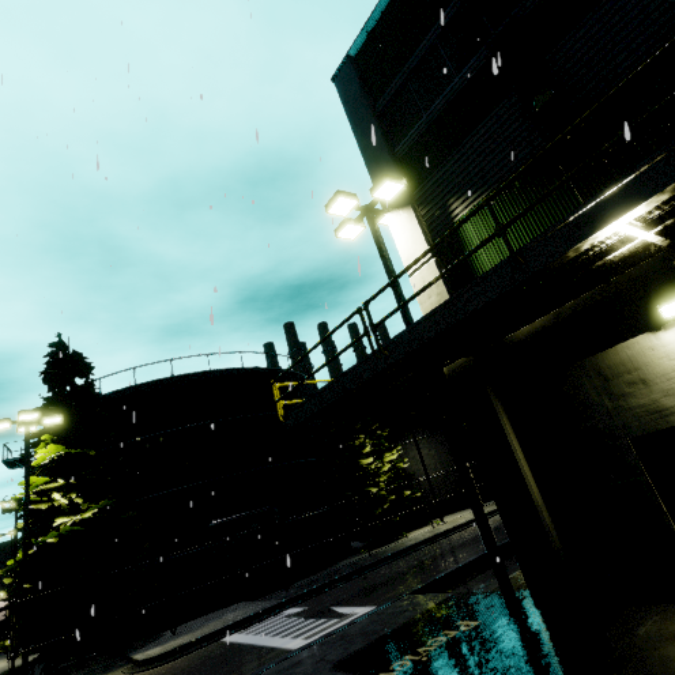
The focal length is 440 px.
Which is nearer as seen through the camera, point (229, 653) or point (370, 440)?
point (229, 653)

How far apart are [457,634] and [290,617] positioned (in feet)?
32.3

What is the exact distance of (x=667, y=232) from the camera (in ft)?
20.7

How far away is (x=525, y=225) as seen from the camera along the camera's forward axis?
8603 millimetres

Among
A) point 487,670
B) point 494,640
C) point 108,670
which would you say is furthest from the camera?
point 108,670

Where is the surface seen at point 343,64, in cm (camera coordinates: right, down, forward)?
(21, -857, 1307)

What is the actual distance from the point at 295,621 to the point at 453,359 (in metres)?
11.4

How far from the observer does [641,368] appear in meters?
7.06

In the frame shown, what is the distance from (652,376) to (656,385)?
0.16m

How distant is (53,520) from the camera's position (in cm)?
1984

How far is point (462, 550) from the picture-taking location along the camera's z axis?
18581 millimetres

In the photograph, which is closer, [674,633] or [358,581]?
[674,633]

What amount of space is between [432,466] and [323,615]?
22104mm

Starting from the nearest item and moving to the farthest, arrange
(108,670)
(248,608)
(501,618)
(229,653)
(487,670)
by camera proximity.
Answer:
(487,670) < (501,618) < (229,653) < (108,670) < (248,608)

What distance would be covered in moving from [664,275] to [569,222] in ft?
9.90

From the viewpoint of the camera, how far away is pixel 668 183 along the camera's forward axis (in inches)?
166

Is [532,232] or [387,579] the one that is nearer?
[532,232]

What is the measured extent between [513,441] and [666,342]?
10.9 feet

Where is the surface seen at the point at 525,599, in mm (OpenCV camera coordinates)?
(3909, 5345, 9215)

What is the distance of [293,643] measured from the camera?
1284 cm

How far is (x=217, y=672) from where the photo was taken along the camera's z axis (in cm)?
1235

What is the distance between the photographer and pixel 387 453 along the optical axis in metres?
34.0

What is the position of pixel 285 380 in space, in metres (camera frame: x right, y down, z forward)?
(-3.47, 2.73, 29.82)
